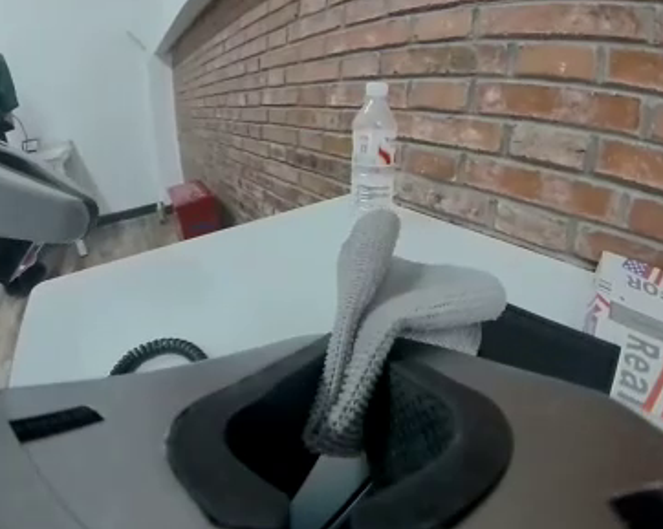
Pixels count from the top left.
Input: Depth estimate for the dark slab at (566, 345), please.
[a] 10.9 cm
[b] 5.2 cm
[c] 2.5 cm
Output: a
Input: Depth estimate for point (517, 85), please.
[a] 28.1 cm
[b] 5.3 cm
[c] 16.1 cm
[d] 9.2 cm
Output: a
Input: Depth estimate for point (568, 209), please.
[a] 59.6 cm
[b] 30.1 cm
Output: b
